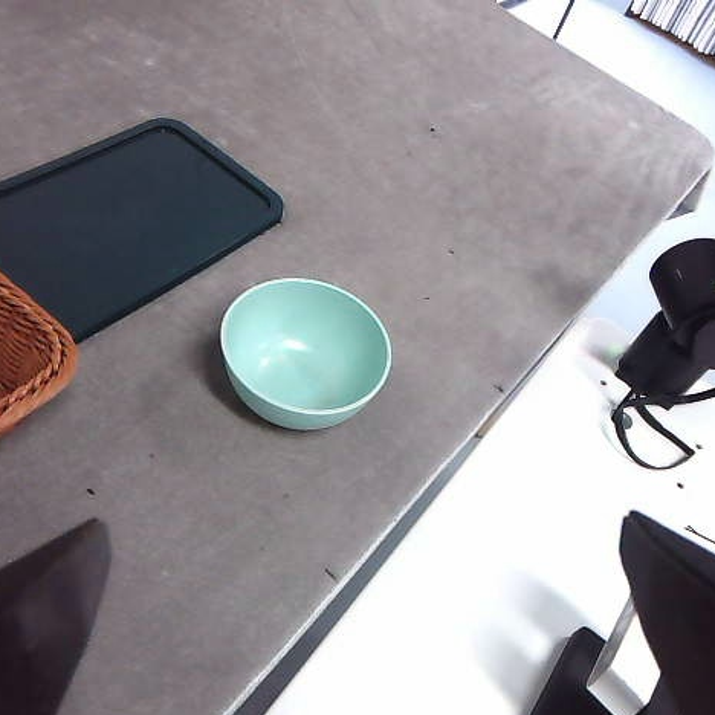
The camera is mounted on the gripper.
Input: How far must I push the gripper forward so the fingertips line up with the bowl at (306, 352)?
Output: Approximately 0.40 m.
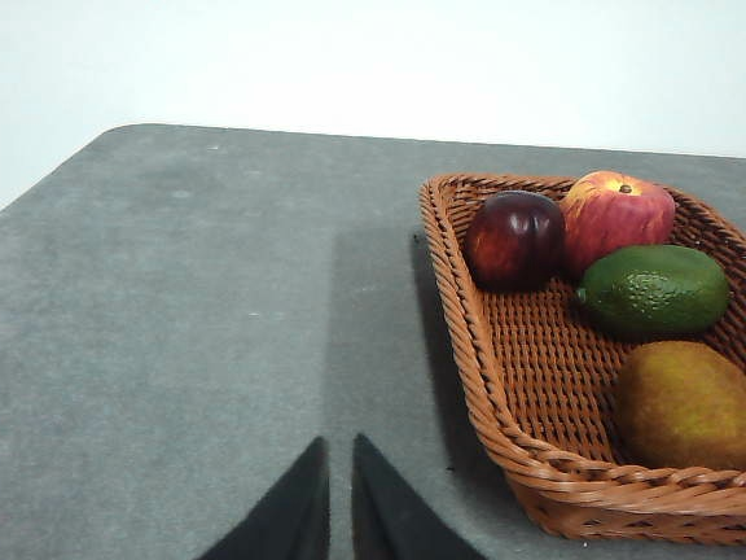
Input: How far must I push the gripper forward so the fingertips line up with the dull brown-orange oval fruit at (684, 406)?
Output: Approximately 0.11 m.
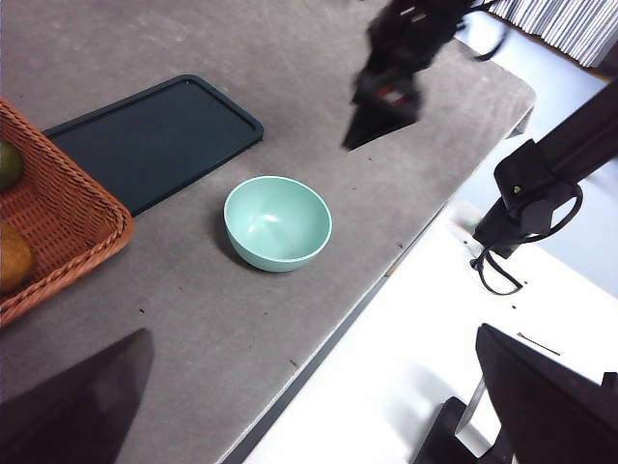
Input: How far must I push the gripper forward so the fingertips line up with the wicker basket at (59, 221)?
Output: Approximately 0.33 m.
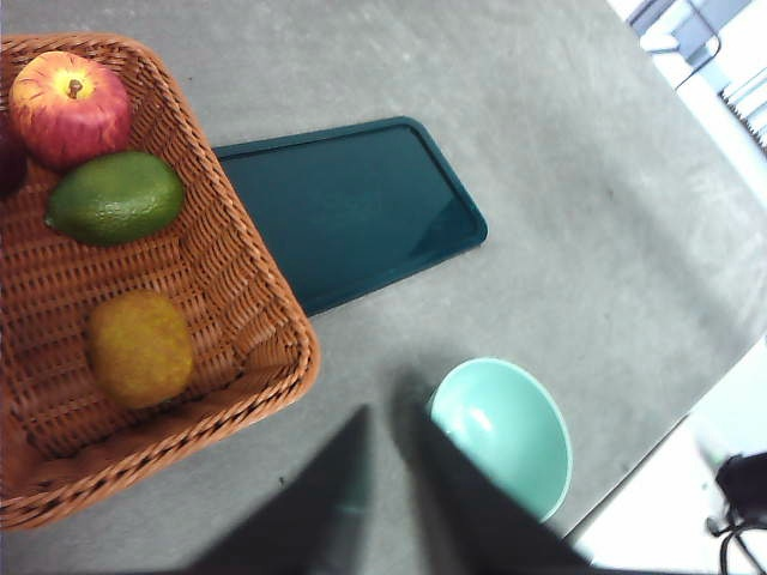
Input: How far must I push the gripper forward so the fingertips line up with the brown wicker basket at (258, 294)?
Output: Approximately 0.23 m.
